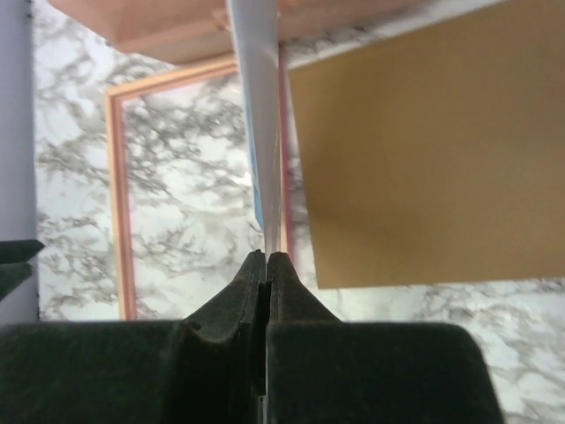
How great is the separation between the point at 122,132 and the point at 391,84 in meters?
0.463

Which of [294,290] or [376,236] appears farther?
[376,236]

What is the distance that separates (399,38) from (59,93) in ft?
2.117

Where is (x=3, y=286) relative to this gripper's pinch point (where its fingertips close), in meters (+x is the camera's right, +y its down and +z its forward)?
(-0.245, 0.045, 0.157)

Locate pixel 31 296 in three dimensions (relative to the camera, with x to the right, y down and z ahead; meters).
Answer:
(-0.573, 0.186, 0.774)

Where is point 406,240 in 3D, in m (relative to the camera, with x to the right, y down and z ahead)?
(0.149, 0.033, 0.424)

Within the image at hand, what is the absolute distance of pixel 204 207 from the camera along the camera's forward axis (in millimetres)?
550

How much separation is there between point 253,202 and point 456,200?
0.271 m

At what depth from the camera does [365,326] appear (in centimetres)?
3.4

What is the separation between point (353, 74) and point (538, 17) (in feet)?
0.649

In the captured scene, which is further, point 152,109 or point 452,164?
point 152,109

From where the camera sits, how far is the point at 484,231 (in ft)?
1.277

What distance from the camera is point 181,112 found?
558mm

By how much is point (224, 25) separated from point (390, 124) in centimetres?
22.6

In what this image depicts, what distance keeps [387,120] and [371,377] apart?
1.420 ft

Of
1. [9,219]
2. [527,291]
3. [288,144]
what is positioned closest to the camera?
[527,291]

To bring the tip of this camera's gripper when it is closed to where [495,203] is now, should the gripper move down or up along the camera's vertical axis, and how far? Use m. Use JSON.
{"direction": "up", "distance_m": 0.031}

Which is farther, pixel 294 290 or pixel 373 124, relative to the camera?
pixel 373 124

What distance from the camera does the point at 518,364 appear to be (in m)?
0.385

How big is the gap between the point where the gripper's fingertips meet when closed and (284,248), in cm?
33.6

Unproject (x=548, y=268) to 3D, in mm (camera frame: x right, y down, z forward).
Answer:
(282, 59, 366)

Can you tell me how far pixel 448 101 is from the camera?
39.7 cm

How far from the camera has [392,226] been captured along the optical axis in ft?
1.413

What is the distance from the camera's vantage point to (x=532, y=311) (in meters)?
0.377

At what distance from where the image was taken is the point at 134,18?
1.301 feet

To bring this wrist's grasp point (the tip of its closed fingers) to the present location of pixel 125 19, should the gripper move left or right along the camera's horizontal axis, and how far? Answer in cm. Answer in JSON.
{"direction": "left", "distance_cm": 17.9}

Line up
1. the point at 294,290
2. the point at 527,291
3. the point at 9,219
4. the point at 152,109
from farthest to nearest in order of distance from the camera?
the point at 9,219
the point at 152,109
the point at 527,291
the point at 294,290
